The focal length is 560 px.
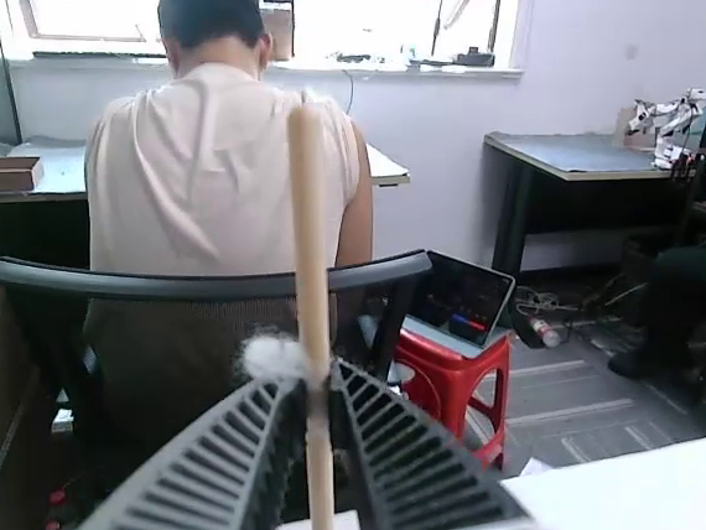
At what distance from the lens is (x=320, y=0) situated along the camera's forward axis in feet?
7.077

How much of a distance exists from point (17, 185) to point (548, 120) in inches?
80.74

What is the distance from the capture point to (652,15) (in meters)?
2.384

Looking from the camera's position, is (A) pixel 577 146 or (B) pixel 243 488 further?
(A) pixel 577 146

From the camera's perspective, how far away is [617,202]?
248.9cm

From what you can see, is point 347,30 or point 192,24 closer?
point 192,24

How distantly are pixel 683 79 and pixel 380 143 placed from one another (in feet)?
4.592

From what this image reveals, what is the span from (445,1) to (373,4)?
0.292 metres

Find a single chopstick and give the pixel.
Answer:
(309,249)

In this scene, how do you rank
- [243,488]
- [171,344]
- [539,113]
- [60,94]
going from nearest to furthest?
[243,488]
[171,344]
[60,94]
[539,113]

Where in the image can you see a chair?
(196,280)

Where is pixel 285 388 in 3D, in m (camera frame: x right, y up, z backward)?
(-0.014, -0.025, -0.113)

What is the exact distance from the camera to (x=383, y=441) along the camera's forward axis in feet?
0.326

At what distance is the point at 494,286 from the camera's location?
4.609 feet

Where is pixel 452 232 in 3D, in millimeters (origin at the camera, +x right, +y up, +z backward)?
(456, 151, -2598)

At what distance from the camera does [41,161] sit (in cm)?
163.2

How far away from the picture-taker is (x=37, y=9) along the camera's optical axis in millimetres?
1863

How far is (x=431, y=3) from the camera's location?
2.255m

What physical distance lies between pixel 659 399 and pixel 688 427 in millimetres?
129
